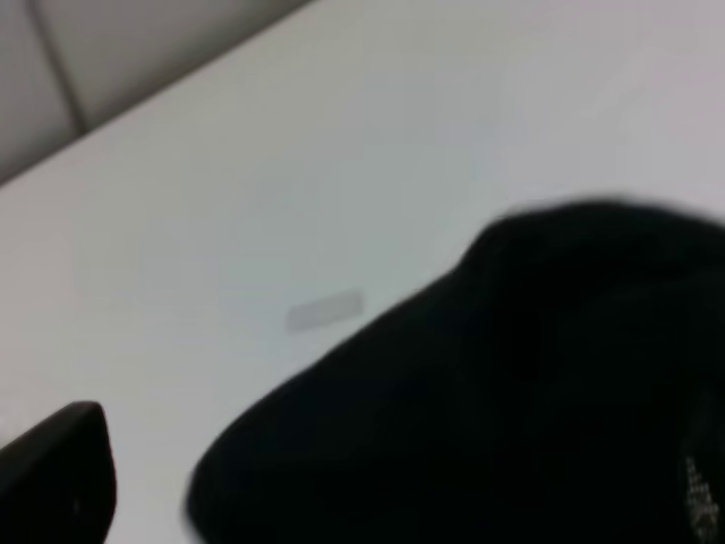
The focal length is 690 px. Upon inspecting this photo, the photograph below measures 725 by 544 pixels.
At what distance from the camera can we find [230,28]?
425 millimetres

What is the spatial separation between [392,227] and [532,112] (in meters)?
0.113

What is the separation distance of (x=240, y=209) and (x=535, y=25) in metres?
0.215

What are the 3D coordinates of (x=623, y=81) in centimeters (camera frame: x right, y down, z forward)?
(13.9, -10.0, 37.0)

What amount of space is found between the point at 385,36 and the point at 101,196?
18.8cm

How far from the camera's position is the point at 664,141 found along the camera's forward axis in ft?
1.116

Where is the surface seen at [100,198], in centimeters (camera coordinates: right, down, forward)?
(-12.3, -3.3, 32.6)

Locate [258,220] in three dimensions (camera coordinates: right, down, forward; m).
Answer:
(-0.047, -0.022, 0.312)

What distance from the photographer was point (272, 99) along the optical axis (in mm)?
371

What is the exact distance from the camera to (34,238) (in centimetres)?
31.1

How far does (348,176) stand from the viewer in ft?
1.074

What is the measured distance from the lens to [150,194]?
32.5 centimetres

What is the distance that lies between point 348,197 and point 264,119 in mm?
76

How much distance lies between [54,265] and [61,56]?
0.523 ft

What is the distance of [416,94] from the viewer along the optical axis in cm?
37.1

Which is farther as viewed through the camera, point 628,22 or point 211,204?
point 628,22

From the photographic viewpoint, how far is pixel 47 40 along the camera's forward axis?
390mm

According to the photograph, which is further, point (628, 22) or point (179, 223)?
point (628, 22)

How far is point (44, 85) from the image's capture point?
1.296 feet

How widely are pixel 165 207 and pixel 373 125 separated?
11.1cm
